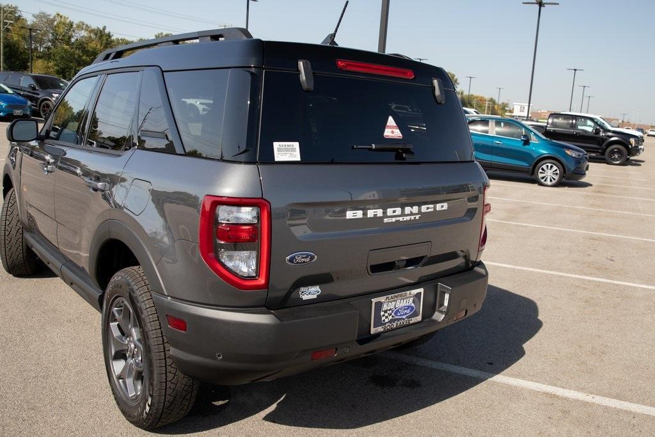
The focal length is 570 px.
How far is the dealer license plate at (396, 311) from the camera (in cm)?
290.6
